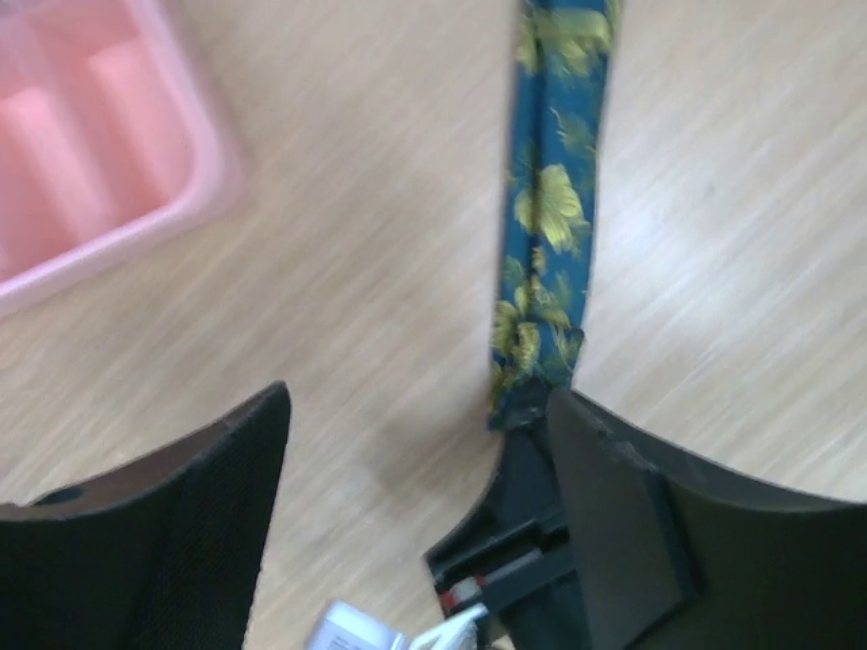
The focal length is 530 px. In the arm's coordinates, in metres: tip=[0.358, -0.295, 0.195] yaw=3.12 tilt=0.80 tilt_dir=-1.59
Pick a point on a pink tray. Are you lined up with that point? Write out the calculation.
Pink tray: pixel (118, 156)
Going straight down, the gripper lands at: (425, 335)
Error right in the picture ~ -0.179 m
Error up in the picture ~ 0.106 m
Picture right, in the arm's axes = (cos(yaw), sin(yaw)) = (cos(3.12), sin(3.12)) = (-1.000, 0.022)
Picture up, in the arm's axes = (-sin(yaw), cos(yaw)) = (-0.022, -1.000)
Move = error right * picture right + error up * picture up = -0.179 * (-1.000, 0.022) + 0.106 * (-0.022, -1.000) = (0.177, -0.110) m
Target = tip + move = (0.358, -0.295) + (0.177, -0.110) = (0.535, -0.405) m
Length of the move = sqrt(0.177**2 + (-0.110)**2) = 0.208 m
Lined up (within 0.02 m)? 0.208 >= 0.02, so no
